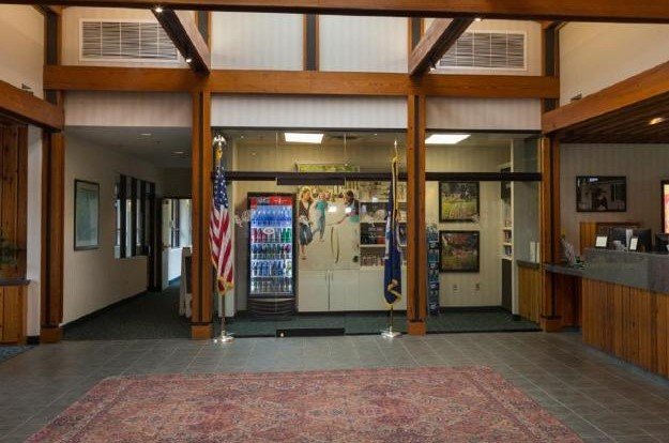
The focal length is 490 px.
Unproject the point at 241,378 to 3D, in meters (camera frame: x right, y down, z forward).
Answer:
(-0.95, 1.59, 4.96)

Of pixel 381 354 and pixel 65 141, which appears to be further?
pixel 65 141

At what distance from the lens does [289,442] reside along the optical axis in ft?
11.5

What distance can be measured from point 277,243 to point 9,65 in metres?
4.26

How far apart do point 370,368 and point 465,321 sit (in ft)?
9.53

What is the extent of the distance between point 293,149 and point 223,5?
3549 millimetres

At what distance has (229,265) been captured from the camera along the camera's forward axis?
6730 mm

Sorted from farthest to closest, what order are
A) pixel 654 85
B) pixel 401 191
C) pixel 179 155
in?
1. pixel 179 155
2. pixel 401 191
3. pixel 654 85

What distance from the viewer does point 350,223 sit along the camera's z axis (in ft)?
26.7

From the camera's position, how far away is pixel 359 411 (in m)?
4.07

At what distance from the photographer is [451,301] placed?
839 cm

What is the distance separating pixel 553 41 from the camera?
23.4 ft

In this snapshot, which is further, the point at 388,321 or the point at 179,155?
the point at 179,155

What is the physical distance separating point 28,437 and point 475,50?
6.85 meters

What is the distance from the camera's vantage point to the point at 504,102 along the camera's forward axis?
7.11 m

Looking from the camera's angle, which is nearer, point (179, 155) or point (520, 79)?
point (520, 79)

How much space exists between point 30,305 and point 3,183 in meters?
1.67

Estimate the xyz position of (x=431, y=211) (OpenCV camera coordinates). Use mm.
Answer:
(1691, -177, 8477)

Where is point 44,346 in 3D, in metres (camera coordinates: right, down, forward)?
(-3.76, 1.62, 6.33)

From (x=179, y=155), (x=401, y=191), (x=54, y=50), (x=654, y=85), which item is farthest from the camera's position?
(x=179, y=155)

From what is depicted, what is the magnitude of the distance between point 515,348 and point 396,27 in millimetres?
4645

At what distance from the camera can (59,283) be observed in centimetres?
663

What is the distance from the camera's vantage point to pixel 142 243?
1070 cm
